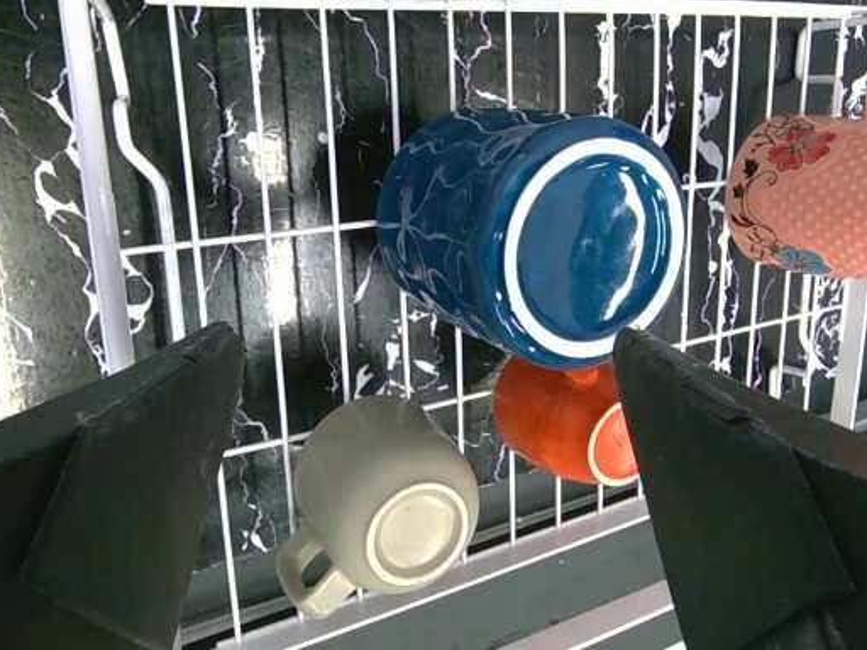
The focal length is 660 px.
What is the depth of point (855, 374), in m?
0.401
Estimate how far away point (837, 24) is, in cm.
39.7
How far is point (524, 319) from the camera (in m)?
0.199
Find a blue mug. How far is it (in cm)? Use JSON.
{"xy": [532, 225], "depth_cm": 19.7}
